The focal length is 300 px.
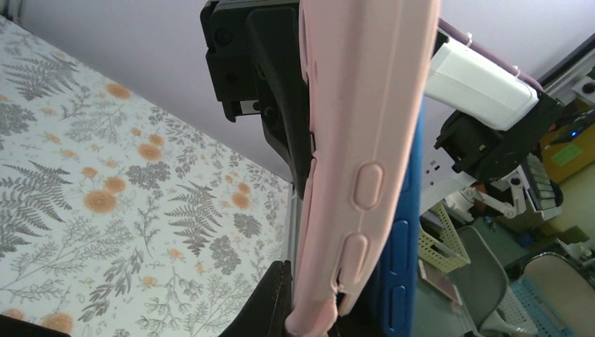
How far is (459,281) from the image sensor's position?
96.7cm

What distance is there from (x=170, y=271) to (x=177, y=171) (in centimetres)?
20.4

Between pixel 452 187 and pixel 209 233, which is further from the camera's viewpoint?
pixel 209 233

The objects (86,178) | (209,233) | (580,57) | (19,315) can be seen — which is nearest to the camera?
(19,315)

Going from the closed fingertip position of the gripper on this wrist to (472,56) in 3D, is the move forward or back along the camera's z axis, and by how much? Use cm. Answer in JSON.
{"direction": "forward", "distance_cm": 19.1}

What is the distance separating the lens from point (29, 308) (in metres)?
0.317

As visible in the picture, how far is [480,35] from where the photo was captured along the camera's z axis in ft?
2.054

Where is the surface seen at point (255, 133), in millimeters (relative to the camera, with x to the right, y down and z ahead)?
(-109, -86, 756)

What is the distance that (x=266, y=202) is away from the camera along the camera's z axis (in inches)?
26.40

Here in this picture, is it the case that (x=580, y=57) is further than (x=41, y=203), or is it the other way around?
(x=580, y=57)

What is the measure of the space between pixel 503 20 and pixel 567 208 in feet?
16.233

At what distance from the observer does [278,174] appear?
0.806m

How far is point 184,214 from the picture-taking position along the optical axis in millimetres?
517

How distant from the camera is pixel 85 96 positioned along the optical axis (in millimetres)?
562

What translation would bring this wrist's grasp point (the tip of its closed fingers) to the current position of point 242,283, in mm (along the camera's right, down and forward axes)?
(-94, 155, 398)

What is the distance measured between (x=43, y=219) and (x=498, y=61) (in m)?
0.574

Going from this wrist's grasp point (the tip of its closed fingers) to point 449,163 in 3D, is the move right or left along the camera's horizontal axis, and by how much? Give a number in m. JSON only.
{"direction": "right", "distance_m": 0.220}

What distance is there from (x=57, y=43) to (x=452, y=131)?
2.634 feet

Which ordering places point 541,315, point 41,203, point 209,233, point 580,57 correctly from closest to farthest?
point 41,203 → point 209,233 → point 580,57 → point 541,315

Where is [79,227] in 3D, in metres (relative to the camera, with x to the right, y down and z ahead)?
(-0.292, 0.079, 0.401)

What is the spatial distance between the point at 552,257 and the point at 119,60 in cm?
185.6

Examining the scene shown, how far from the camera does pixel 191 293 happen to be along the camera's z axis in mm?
432

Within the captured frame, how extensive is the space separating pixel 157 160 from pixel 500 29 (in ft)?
2.403

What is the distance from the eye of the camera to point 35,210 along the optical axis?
1.253 feet

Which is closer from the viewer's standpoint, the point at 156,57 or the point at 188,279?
the point at 188,279

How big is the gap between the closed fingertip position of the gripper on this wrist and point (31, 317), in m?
0.374

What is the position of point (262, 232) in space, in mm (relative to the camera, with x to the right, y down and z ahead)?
(-72, 128, 599)
